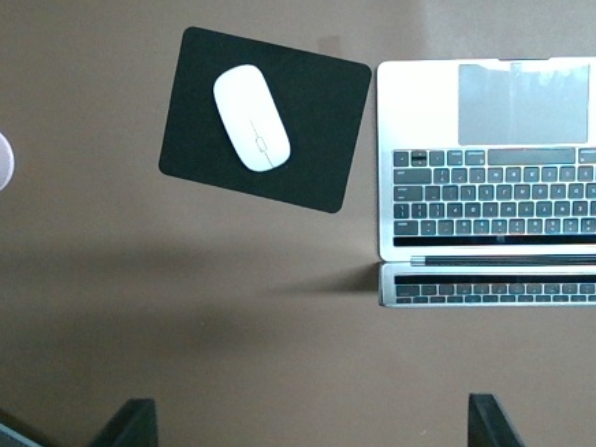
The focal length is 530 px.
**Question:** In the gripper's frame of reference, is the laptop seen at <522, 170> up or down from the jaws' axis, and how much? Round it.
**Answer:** up: 7 cm

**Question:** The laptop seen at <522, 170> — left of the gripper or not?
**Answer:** no

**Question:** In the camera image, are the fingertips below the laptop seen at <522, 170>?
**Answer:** yes

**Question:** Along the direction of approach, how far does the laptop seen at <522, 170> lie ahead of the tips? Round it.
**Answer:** 40 cm

